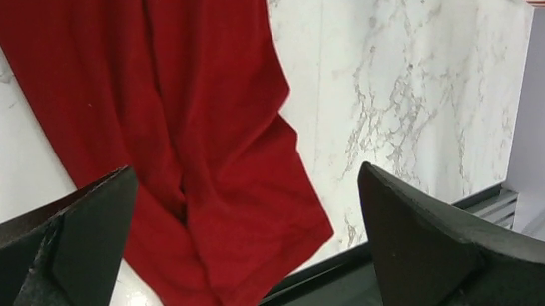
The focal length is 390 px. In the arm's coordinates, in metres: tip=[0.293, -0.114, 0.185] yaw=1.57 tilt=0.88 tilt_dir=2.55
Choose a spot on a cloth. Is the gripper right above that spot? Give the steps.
Cloth: at (184, 83)
Spot straight below the gripper: (119, 116)
Gap right in the image: about 0.052 m
Gap up in the image: about 0.021 m
Image right, in the arm's axes = (cos(yaw), sin(yaw)) = (cos(1.57), sin(1.57)) = (0.001, 1.000)
Image up, in the arm's axes = (-sin(yaw), cos(yaw)) = (-1.000, 0.001)
Move = gap right * image right + gap up * image up = 0.052 * (0.001, 1.000) + 0.021 * (-1.000, 0.001) = (-0.021, 0.052) m
Goal = tip + move = (0.293, -0.114) + (-0.021, 0.052) = (0.272, -0.062) m
Distance to move = sqrt((-0.021)^2 + 0.052^2) = 0.056 m
Lined up (within 0.02 m)? 0.056 >= 0.02, so no
